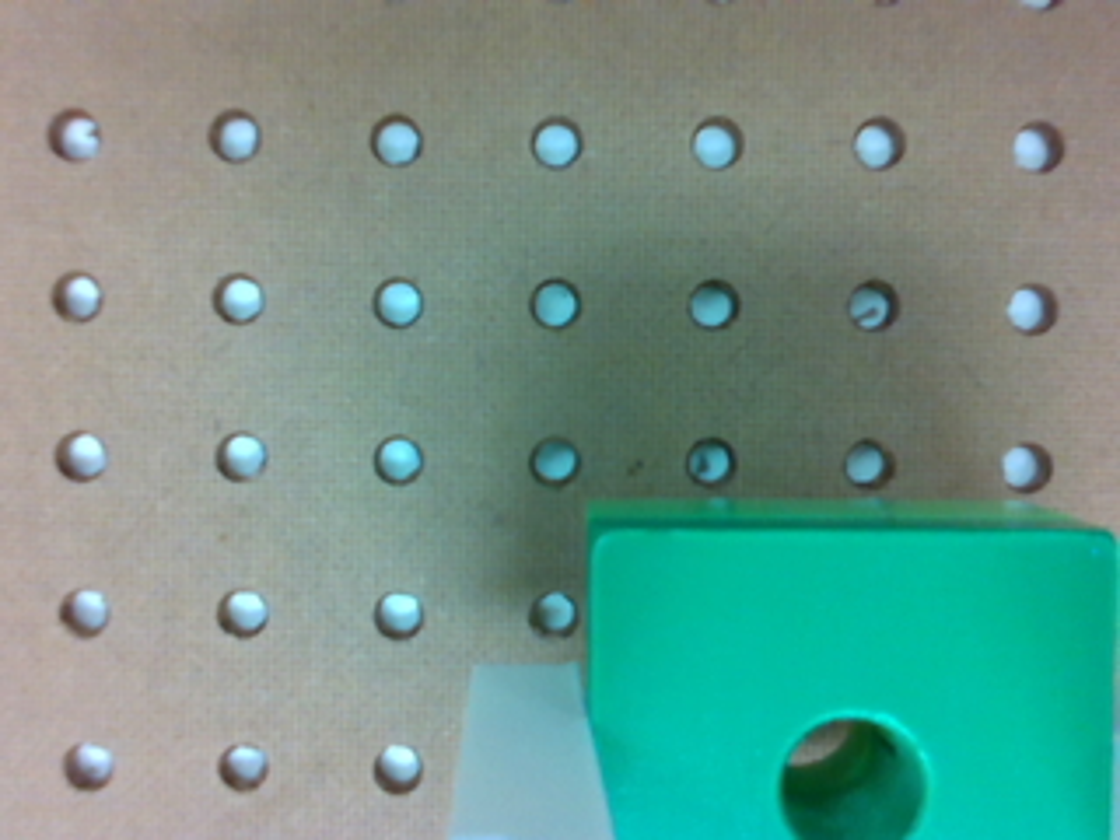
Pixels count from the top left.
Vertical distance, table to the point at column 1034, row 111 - 0mm
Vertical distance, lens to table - 172mm
